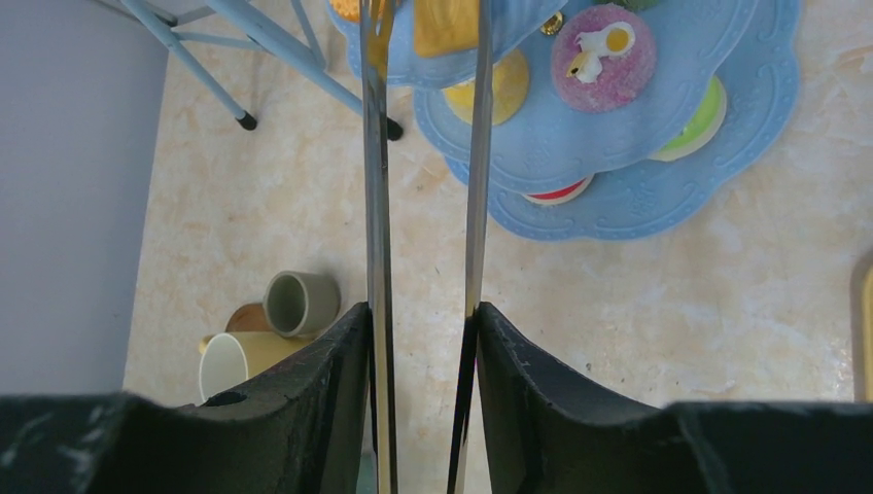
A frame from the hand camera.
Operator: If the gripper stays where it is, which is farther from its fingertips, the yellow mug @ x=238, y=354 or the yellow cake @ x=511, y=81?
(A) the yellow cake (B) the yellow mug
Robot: (B)
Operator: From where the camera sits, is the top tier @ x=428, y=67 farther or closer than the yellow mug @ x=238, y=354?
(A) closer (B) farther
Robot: (A)
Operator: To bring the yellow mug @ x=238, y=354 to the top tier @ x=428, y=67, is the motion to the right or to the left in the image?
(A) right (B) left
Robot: (A)
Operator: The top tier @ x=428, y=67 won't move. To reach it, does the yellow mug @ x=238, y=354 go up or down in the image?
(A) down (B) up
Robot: (B)
